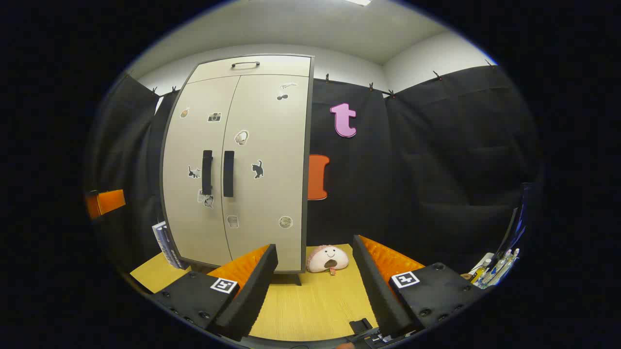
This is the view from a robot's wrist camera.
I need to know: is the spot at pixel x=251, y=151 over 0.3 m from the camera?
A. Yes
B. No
A.
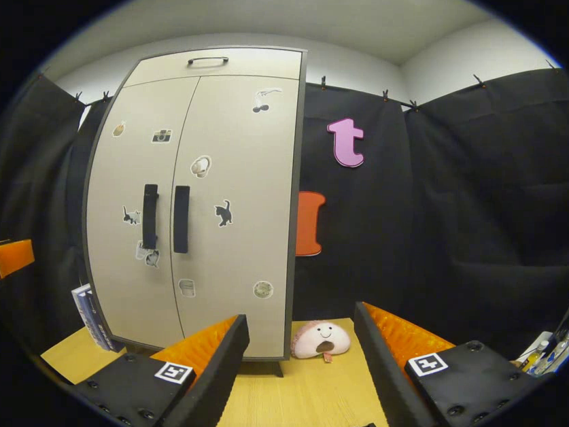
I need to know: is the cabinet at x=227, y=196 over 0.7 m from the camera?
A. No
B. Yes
A.
